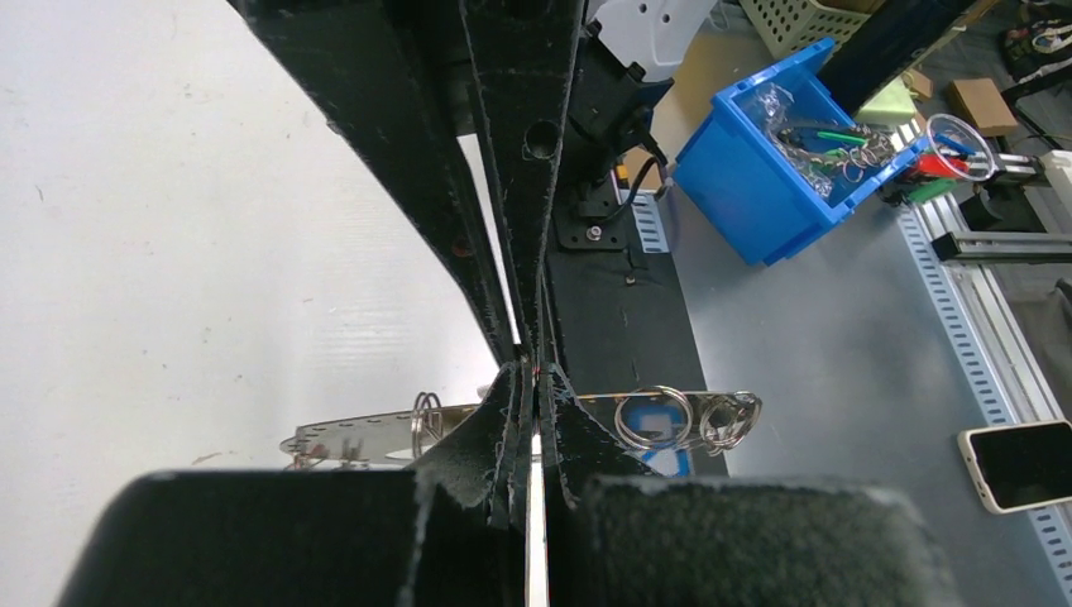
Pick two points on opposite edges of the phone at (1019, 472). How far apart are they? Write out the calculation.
Actual span ≈ 8.7 cm
Edges: (1014, 425), (1023, 509)
Span in the image = √((1023 − 1014)² + (509 − 425)²) = 84 px
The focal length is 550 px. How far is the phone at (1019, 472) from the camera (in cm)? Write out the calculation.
Distance from the camera = focal length × actual span / span in the image = 550 × 8.7 / 84 = 57.0 cm
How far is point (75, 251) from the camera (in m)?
0.381
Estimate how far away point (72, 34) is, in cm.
44.5
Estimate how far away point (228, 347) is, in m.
0.386
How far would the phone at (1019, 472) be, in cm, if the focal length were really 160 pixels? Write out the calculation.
Distance from the camera = focal length × actual span / span in the image = 160 × 8.7 / 84 = 16.6 cm
